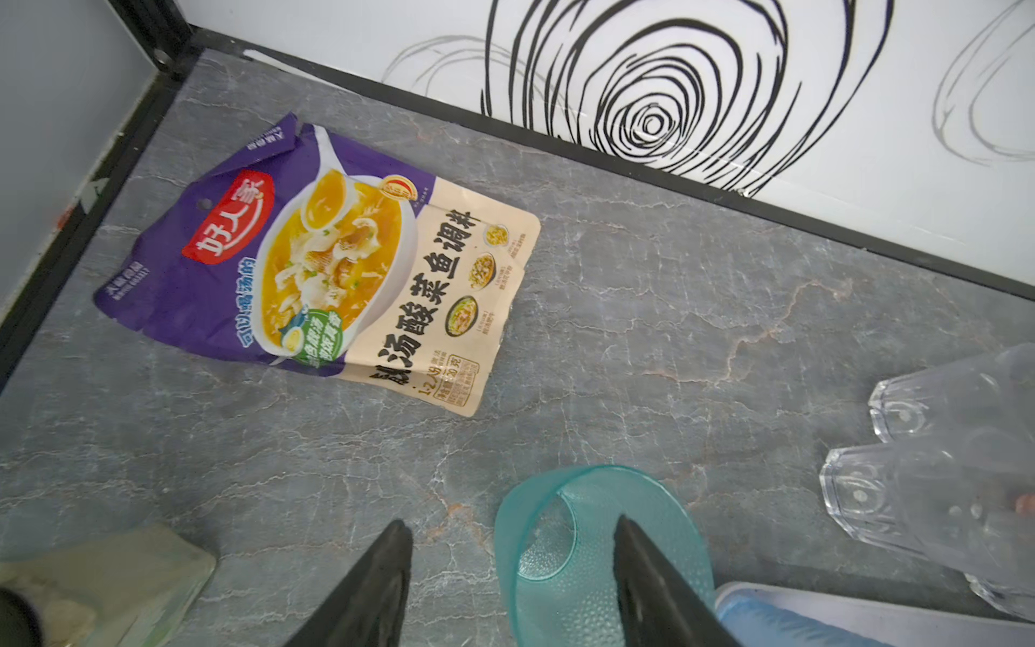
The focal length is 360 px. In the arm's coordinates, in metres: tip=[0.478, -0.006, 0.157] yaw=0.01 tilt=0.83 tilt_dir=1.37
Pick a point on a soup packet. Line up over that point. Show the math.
Soup packet: pixel (337, 268)
Going straight down, the gripper lands at: (464, 490)
Gap right in the image: about -0.091 m
Gap up in the image: about 0.130 m
Image right, in the arm's axes = (cos(yaw), sin(yaw)) = (cos(0.01), sin(0.01)) = (1.000, 0.010)
Image up, in the arm's axes = (-sin(yaw), cos(yaw)) = (-0.010, 1.000)
Move = gap right * image right + gap up * image up = -0.091 * (1.000, 0.010) + 0.130 * (-0.010, 1.000) = (-0.092, 0.129) m
Target = tip + move = (0.478, -0.006) + (-0.092, 0.129) = (0.386, 0.123) m
Length of the move = sqrt((-0.092)^2 + 0.129^2) = 0.158 m
Lined up before the move (within 0.02 m)? 0.158 >= 0.02, so no
